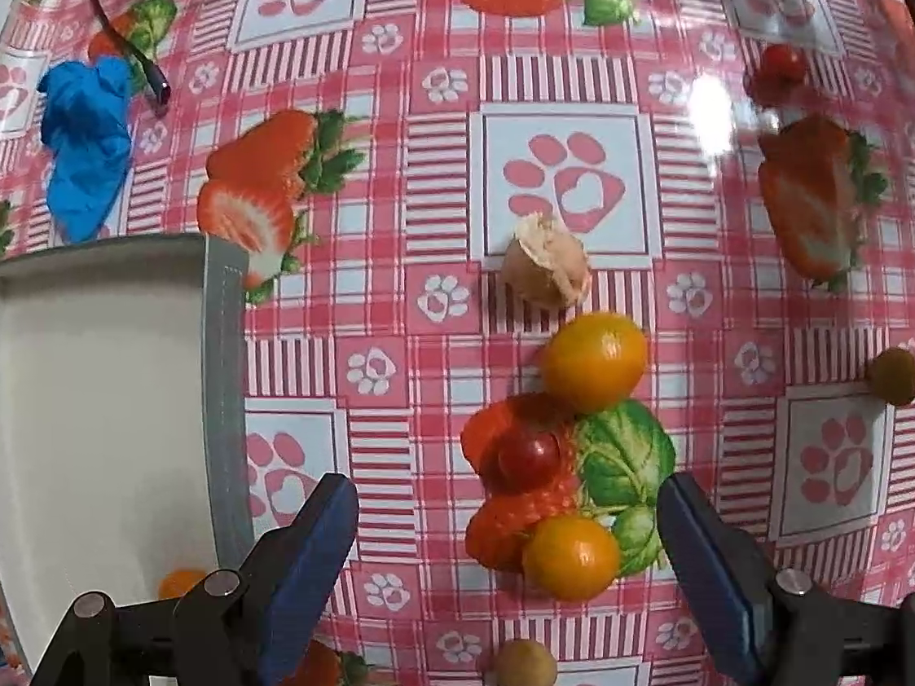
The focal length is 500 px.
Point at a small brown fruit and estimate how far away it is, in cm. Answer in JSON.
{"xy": [525, 666], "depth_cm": 17.2}
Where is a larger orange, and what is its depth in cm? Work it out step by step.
Pixel: (594, 361)
Opposite edges: (561, 405), (627, 317)
Size in pixels = sqrt((627 - 561)**2 + (405 - 317)**2) = 110 px
True size ~ 3.8 cm
Distance from the camera = focal length * true size / size in pixels = 500 * 3.8 / 110 = 17.3 cm
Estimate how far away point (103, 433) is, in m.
0.190
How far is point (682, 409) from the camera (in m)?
0.191
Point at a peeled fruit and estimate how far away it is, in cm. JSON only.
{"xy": [545, 274], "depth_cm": 16.3}
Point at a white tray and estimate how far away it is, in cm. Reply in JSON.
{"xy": [87, 416], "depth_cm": 19.1}
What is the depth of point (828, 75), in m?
0.189
